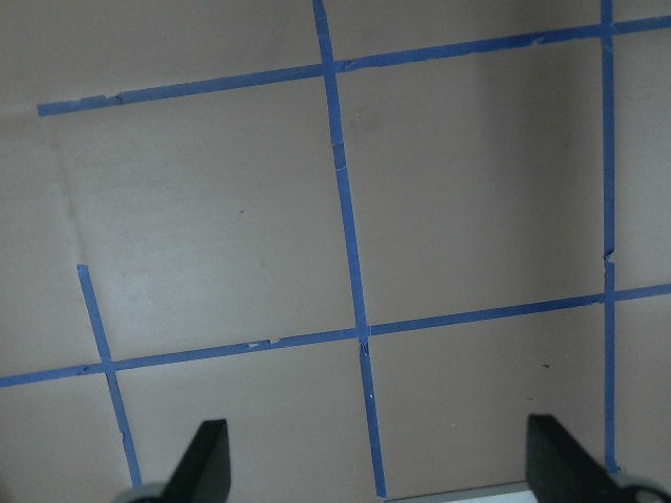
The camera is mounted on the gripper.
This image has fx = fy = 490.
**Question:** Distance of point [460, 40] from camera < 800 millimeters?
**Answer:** yes

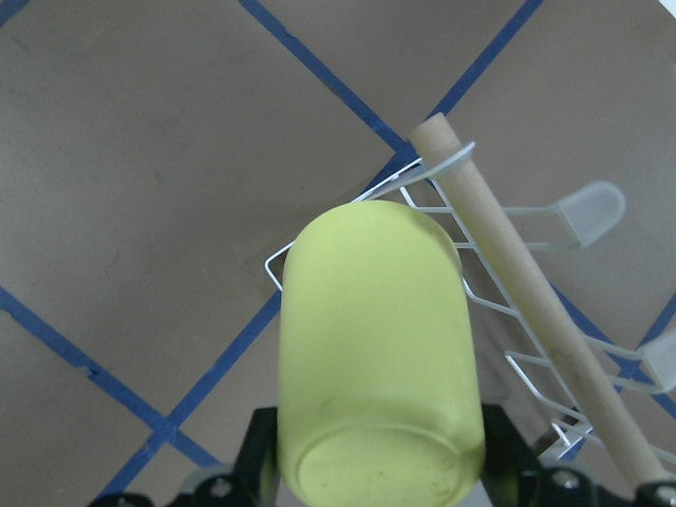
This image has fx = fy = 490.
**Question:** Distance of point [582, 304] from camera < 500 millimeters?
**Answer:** yes

